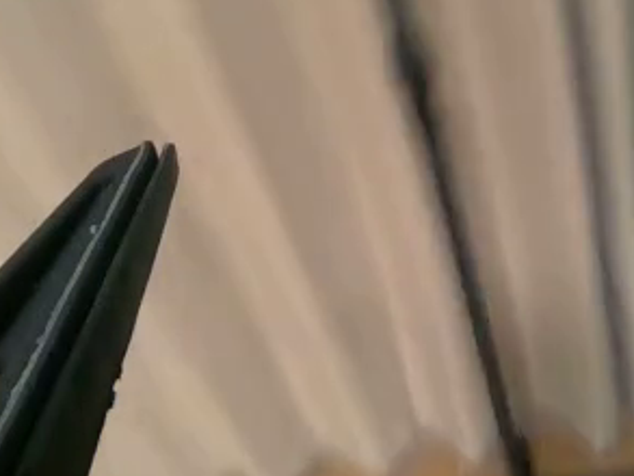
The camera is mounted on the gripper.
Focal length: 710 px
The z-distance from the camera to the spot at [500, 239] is 1028 mm.
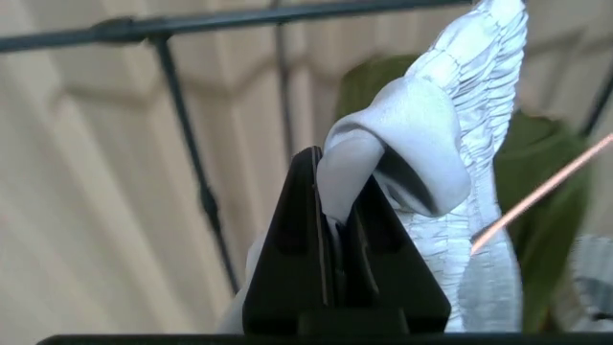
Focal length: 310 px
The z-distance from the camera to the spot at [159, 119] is 708 mm.
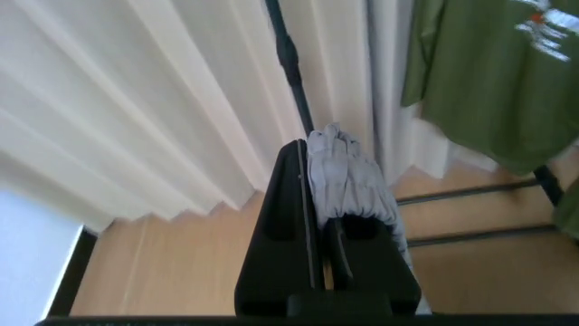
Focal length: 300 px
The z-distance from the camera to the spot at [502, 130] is 675 mm.
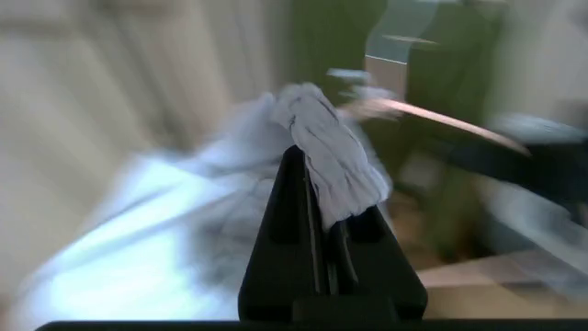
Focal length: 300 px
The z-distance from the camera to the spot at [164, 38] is 680 mm.
